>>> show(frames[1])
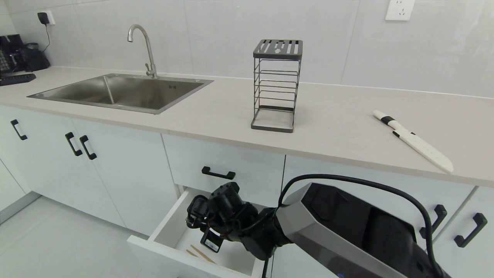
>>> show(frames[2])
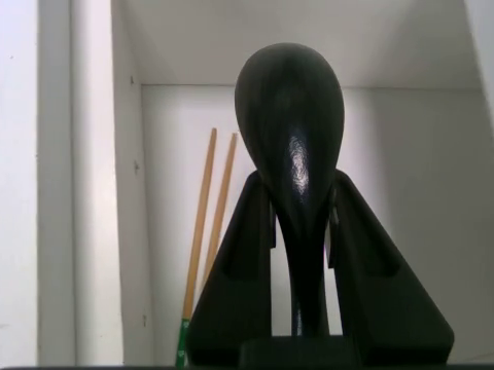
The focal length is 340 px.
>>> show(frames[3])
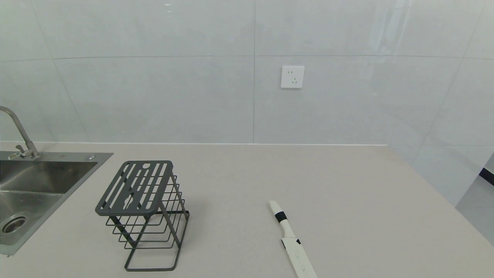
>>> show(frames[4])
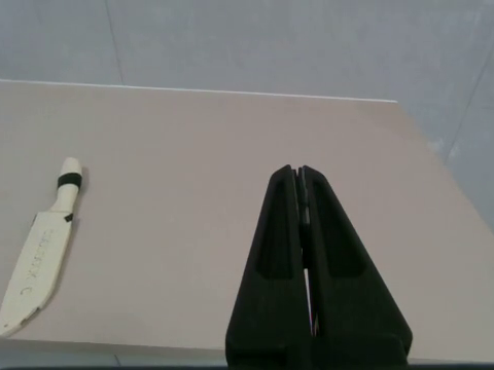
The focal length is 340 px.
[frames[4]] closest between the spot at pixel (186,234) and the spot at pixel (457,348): the spot at pixel (457,348)
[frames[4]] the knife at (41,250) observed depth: 346mm
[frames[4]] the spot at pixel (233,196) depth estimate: 419mm
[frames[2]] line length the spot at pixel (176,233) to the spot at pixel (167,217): 15mm
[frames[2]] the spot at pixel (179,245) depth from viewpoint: 275mm
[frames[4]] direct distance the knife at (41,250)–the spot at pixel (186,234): 139mm
